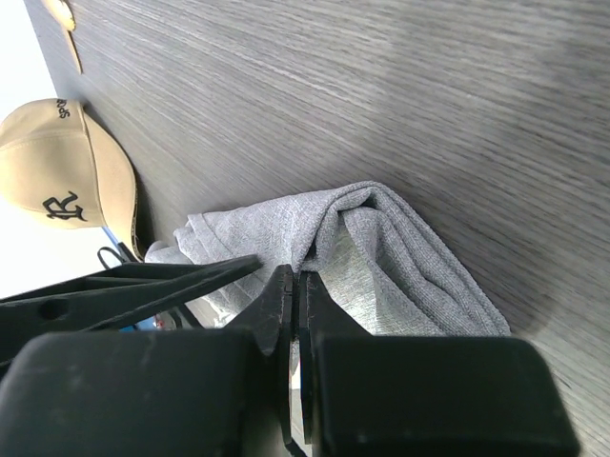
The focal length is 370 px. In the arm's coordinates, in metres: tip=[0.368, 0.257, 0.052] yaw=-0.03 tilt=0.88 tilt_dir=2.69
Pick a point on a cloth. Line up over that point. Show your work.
Cloth: at (382, 262)
Going straight down, the gripper lands at: (360, 239)
Gap right in the image ≈ 0.025 m
Gap up in the image ≈ 0.010 m (measured parallel to the ground, though from here the point appears below the landing spot)
Image right, in the arm's axes = (cos(yaw), sin(yaw)) = (cos(-0.03), sin(-0.03)) = (1.000, -0.030)
Image up, in the arm's axes = (-sin(yaw), cos(yaw)) = (0.030, 1.000)
Move = gap right * image right + gap up * image up = 0.025 * (1.000, -0.030) + 0.010 * (0.030, 1.000) = (0.025, 0.009) m
Goal = tip + move = (0.368, 0.257) + (0.025, 0.009) = (0.393, 0.266) m
Length of the move = sqrt(0.025^2 + 0.009^2) = 0.027 m
Lined up already (within 0.02 m)? 0.027 >= 0.02, so no
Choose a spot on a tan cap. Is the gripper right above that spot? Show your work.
Tan cap: at (67, 173)
Going straight down, the gripper lands at: (360, 239)
Gap right in the image ≈ -0.385 m
Gap up in the image ≈ -0.078 m (measured parallel to the ground, though from here the point appears above the landing spot)
Image right, in the arm's axes = (cos(yaw), sin(yaw)) = (cos(-0.03), sin(-0.03)) = (1.000, -0.030)
Image up, in the arm's axes = (-sin(yaw), cos(yaw)) = (0.030, 1.000)
Move = gap right * image right + gap up * image up = -0.385 * (1.000, -0.030) + (-0.078) * (0.030, 1.000) = (-0.387, -0.066) m
Goal = tip + move = (0.368, 0.257) + (-0.387, -0.066) = (-0.019, 0.191) m
Length of the move = sqrt((-0.387)^2 + (-0.066)^2) = 0.393 m
Lined up (within 0.02 m)? 0.393 >= 0.02, so no
